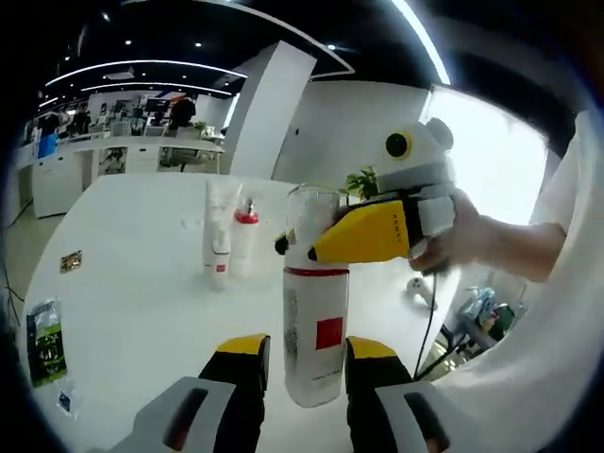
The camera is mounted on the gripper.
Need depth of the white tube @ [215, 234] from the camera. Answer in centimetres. 29.3
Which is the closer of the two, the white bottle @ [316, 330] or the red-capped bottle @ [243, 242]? white bottle
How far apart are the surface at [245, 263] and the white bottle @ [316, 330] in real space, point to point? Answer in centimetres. 30.9
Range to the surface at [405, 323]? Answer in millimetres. 422
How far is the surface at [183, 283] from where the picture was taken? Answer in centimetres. 30.3
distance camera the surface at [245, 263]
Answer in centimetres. 37.3
